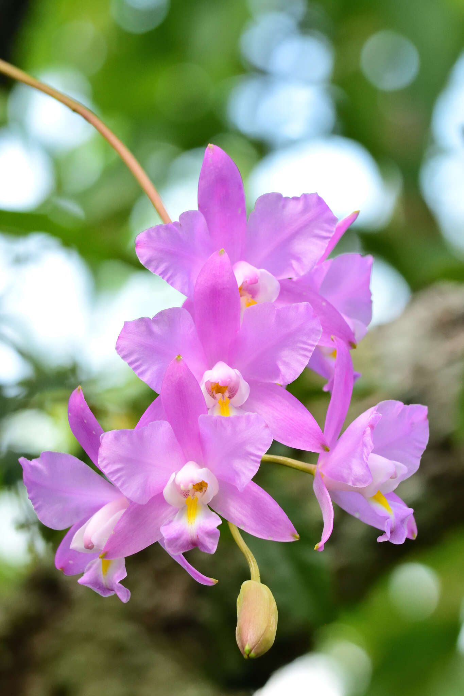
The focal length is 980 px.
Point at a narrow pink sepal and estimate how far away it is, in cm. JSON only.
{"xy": [84, 424], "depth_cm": 31.7}
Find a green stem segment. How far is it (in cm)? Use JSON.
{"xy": [245, 553], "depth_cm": 30.5}
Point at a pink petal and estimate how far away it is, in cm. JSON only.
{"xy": [223, 202], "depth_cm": 32.7}
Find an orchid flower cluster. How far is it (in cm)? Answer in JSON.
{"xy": [232, 396], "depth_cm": 31.2}
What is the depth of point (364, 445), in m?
0.296
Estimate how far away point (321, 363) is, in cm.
35.4
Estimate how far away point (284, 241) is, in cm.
33.2
